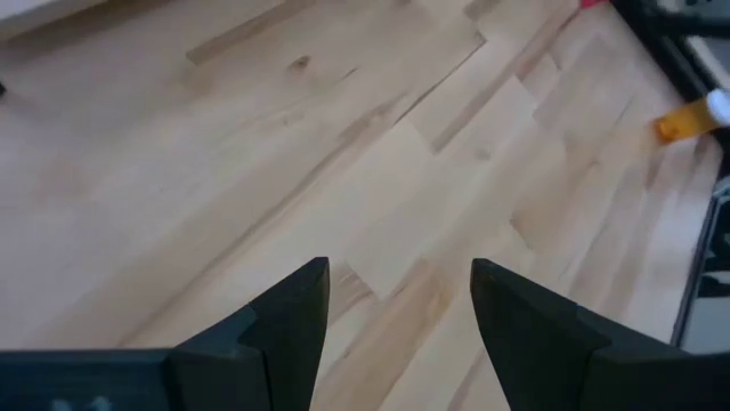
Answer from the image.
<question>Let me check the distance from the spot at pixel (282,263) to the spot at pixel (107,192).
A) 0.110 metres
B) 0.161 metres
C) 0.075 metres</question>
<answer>A</answer>
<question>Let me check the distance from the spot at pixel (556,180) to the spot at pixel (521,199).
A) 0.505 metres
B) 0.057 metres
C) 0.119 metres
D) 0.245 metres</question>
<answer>B</answer>
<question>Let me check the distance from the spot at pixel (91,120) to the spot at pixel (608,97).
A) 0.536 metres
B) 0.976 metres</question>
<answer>A</answer>
